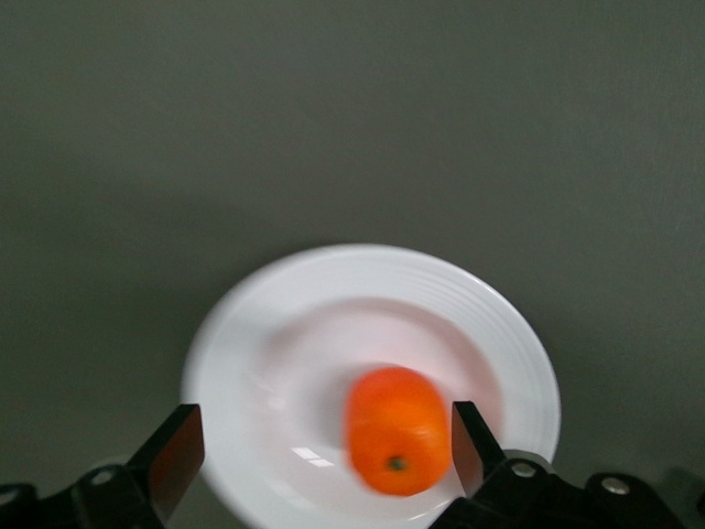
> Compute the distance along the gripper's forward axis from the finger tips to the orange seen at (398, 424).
6 cm
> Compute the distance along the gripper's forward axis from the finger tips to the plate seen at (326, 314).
9 cm
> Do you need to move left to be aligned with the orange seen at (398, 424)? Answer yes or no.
no
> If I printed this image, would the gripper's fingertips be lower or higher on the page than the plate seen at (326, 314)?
lower
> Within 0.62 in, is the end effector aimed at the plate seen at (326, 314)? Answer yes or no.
no
